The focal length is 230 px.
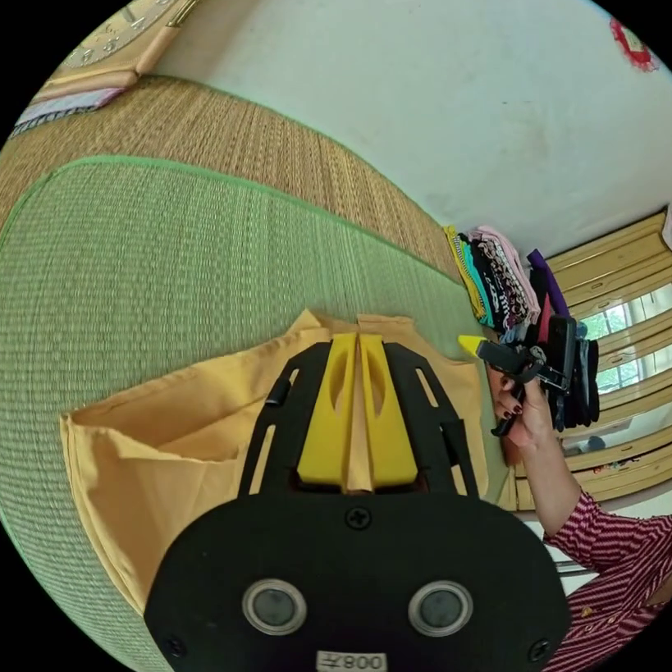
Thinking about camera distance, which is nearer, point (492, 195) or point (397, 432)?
point (397, 432)

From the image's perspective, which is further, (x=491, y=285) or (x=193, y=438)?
(x=491, y=285)

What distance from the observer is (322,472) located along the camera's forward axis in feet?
0.203

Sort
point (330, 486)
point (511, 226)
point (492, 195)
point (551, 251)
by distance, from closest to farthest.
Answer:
point (330, 486) < point (492, 195) < point (511, 226) < point (551, 251)

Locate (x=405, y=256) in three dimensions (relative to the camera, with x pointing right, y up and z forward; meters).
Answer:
(0.142, 0.166, 0.451)

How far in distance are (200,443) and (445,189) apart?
2.604ft

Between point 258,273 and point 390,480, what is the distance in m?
0.215

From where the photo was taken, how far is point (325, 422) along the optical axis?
77 mm

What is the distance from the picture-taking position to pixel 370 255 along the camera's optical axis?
0.362 m

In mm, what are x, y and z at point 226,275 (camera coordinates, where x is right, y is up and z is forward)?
(-103, 57, 202)

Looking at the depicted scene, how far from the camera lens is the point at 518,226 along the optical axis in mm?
739

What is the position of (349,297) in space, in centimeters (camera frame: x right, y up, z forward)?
(1.8, 5.1, 30.4)

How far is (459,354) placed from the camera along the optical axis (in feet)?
1.654

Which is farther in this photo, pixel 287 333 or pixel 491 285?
pixel 491 285

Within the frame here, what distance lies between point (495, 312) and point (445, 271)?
0.779 ft

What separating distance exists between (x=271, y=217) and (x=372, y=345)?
0.721ft

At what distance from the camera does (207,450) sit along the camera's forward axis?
0.143m

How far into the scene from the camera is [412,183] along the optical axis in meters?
0.547

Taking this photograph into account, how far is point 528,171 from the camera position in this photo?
1.470 feet

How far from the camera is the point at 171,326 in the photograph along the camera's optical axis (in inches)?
6.26

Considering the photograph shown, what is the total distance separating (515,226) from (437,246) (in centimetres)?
52.2

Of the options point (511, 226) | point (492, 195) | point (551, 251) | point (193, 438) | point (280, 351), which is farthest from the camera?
point (551, 251)

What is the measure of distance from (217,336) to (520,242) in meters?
1.294
